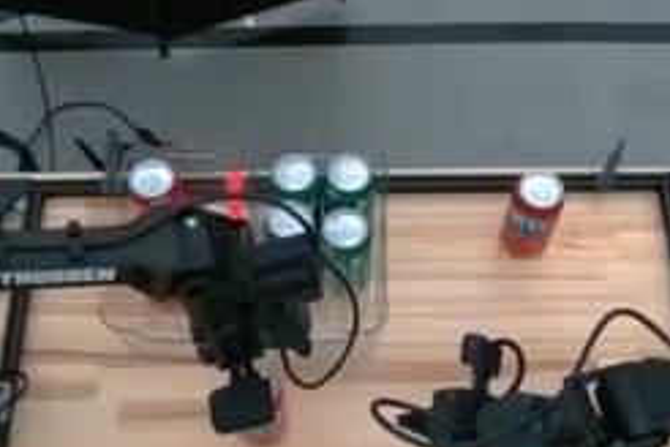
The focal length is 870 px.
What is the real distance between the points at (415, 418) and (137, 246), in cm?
34.0
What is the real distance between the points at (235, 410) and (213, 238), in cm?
18.2
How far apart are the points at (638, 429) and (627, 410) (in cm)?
1.8
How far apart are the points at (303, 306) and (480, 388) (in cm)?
19.4
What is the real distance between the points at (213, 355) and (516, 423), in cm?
30.9
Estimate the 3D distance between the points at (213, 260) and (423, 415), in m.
0.29
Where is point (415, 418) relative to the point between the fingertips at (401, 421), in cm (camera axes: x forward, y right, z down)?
-2.1, 1.3, -0.5
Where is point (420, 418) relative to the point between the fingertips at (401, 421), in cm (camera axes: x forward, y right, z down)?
-2.7, 1.8, -0.6
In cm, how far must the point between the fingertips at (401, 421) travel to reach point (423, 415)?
3.6
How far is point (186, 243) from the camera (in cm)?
72.0
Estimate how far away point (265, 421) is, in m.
0.84
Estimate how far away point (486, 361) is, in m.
0.85
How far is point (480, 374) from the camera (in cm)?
86.2
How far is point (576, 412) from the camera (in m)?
0.74
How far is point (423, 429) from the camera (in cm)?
87.5
